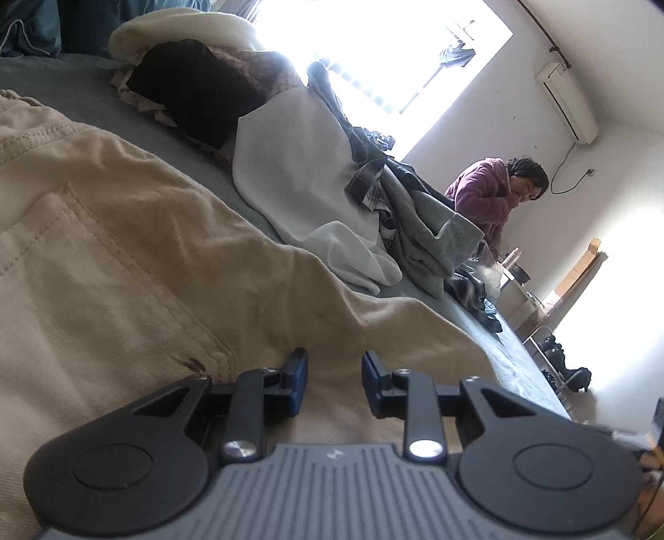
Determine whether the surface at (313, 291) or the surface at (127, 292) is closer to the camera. I'd say the surface at (127, 292).
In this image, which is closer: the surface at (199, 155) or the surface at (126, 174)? The nearer one is the surface at (126, 174).
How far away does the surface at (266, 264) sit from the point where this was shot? 5.3 in from the camera.
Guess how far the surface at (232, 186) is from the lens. That's 11.8 in.
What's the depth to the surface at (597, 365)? 52.8 in, roughly.
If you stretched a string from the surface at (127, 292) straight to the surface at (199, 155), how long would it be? Around 10.5 in.
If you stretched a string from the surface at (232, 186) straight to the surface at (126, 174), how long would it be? Looks like 7.6 in.
